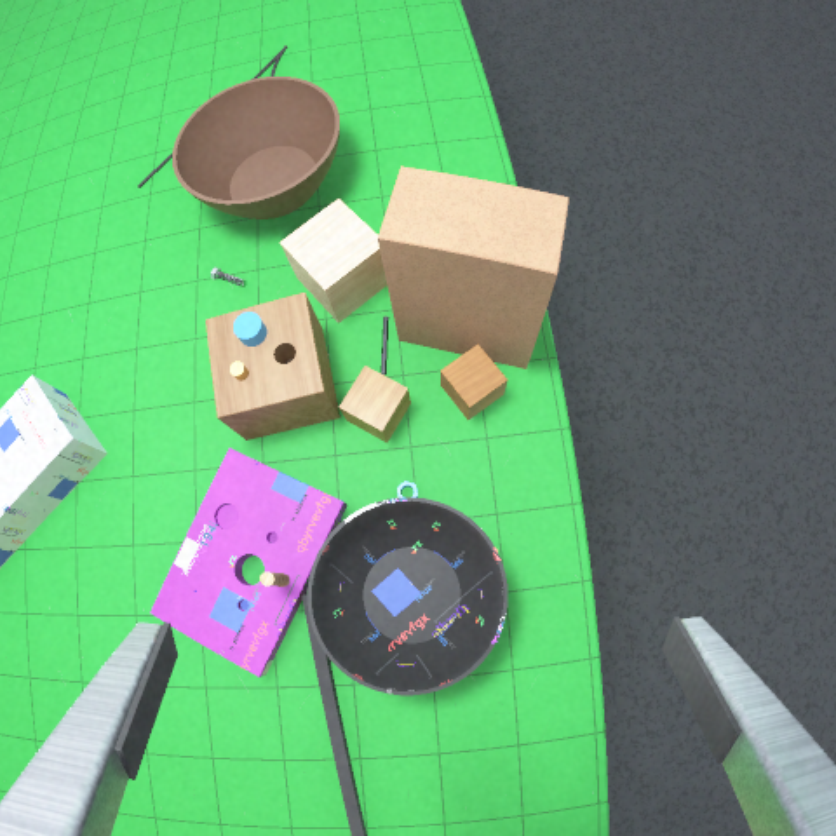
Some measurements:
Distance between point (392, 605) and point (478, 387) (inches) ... 5.9
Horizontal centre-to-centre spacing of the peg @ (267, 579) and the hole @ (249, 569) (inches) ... 1.0
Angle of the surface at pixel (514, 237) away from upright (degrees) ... 90
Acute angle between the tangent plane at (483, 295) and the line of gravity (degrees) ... 0
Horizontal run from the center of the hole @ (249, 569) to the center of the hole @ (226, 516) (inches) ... 1.6
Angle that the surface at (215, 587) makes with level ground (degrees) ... 0
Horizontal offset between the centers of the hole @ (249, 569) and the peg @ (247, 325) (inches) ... 5.8
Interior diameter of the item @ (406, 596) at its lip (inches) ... 4.3
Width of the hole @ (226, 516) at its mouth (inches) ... 0.7
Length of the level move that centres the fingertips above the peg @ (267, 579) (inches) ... 4.0
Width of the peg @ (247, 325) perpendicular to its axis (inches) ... 0.7
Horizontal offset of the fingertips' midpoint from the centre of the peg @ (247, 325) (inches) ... 8.0
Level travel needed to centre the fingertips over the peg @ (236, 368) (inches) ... 7.3
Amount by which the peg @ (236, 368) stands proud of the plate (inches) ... 0.4
